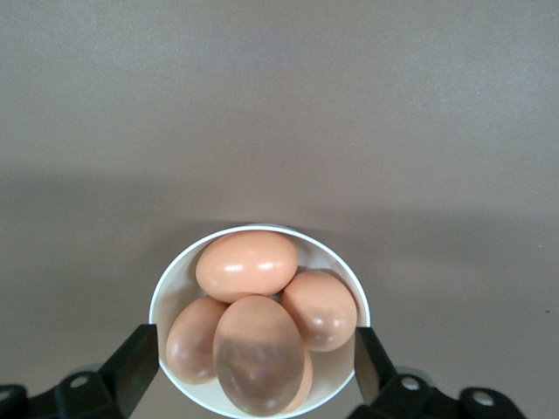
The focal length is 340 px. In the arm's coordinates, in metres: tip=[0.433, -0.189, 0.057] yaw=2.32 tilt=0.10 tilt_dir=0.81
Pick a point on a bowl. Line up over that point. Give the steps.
Bowl: at (177, 288)
Spot straight below the gripper: (259, 333)
Gap right in the image ≈ -0.050 m
Gap up in the image ≈ 0.007 m
Image right, in the arm's axes = (cos(yaw), sin(yaw)) = (cos(2.32), sin(2.32)) = (-0.681, 0.732)
Image up, in the arm's axes = (-sin(yaw), cos(yaw)) = (-0.732, -0.681)
Move = gap right × image right + gap up × image up = -0.050 × (-0.681, 0.732) + 0.007 × (-0.732, -0.681) = (0.029, -0.041) m
New position = tip + move = (0.433, -0.189) + (0.029, -0.041) = (0.462, -0.230) m
Length of the move = √(0.029² + (-0.041)²) = 0.050 m
Lined up before the move (within 0.02 m)? 0.050 ≥ 0.02, so no
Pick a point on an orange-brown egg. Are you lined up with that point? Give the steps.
Orange-brown egg: at (243, 264)
Spot straight below the gripper: (259, 333)
Gap right in the image ≈ -0.009 m
Gap up in the image ≈ 0.025 m
Image right, in the arm's axes = (cos(yaw), sin(yaw)) = (cos(2.32), sin(2.32)) = (-0.681, 0.732)
Image up, in the arm's axes = (-sin(yaw), cos(yaw)) = (-0.732, -0.681)
Move = gap right × image right + gap up × image up = -0.009 × (-0.681, 0.732) + 0.025 × (-0.732, -0.681) = (-0.012, -0.024) m
New position = tip + move = (0.433, -0.189) + (-0.012, -0.024) = (0.421, -0.213) m
Length of the move = √((-0.012)² + (-0.024)²) = 0.027 m
Lined up (within 0.02 m)? 0.027 ≥ 0.02, so no
